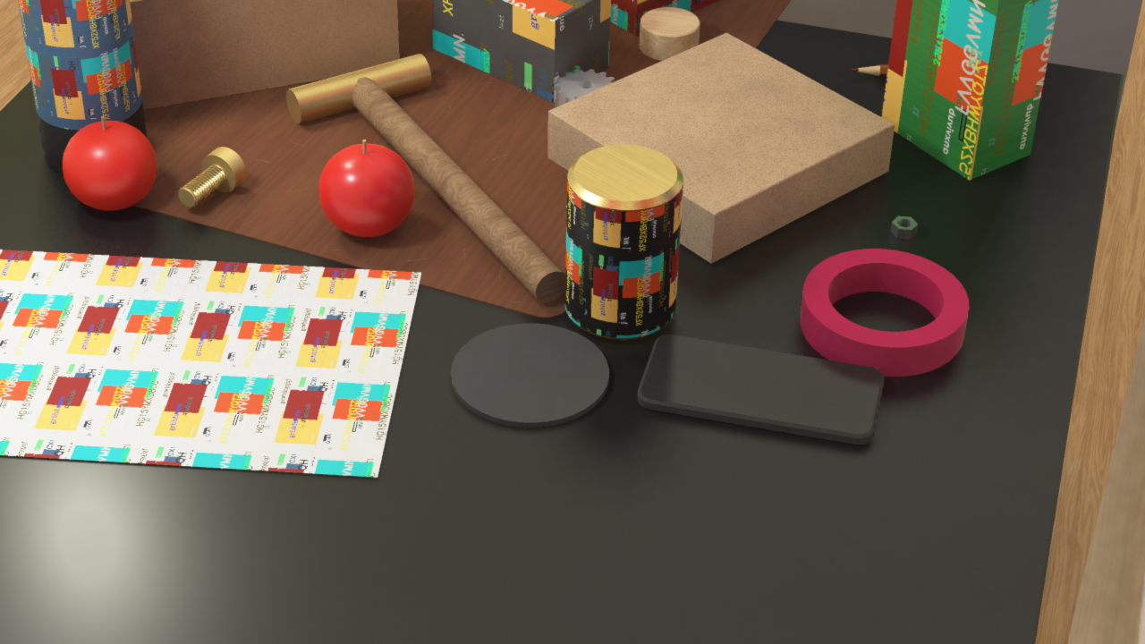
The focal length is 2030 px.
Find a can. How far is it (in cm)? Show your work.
Position in the image: (623, 241)
Opposite edges: (621, 339), (626, 144)
Apparent size = √((626 − 621)² + (339 − 144)²) = 195 px
Physical size ≈ 12.7 cm
Distance from the camera = focal length × physical size ÷ apparent size = 2030 × 12.7 ÷ 195 = 132.2 cm
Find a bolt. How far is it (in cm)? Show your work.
Position in the image: (215, 176)
Opposite edges: (182, 201), (240, 157)
Apparent size = √((240 − 182)² + (201 − 157)²) = 73 px
Physical size ≈ 5.4 cm
Distance from the camera = focal length × physical size ÷ apparent size = 2030 × 5.4 ÷ 73 = 150.2 cm
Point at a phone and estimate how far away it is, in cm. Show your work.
Position in the image: (762, 389)
Opposite edges: (645, 369), (879, 408)
Apparent size = √((879 − 645)² + (408 − 369)²) = 237 px
Physical size ≈ 15.0 cm
Distance from the camera = focal length × physical size ÷ apparent size = 2030 × 15.0 ÷ 237 = 128.5 cm
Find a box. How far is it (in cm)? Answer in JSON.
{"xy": [732, 139], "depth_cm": 145.6}
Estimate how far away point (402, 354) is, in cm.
131.9
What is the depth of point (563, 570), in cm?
116.6
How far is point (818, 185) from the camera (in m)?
1.447
